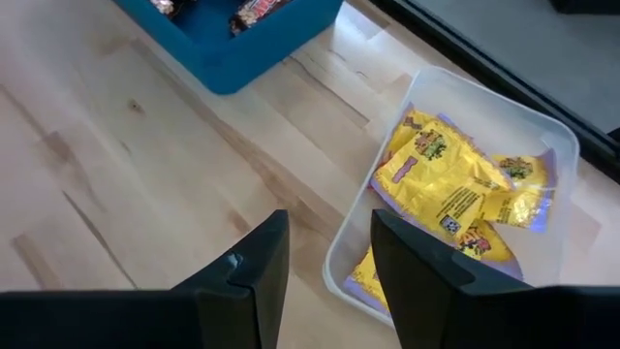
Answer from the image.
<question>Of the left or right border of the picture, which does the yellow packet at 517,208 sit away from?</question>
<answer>left</answer>
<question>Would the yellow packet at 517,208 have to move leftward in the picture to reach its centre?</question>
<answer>yes</answer>
